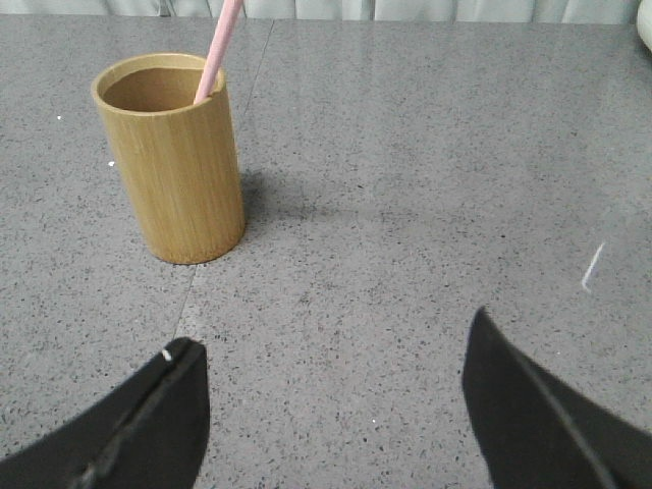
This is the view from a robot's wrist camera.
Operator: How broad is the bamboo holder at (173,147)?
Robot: 7.7 cm
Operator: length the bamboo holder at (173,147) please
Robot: 15.0 cm
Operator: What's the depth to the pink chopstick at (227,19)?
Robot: 26.8 cm
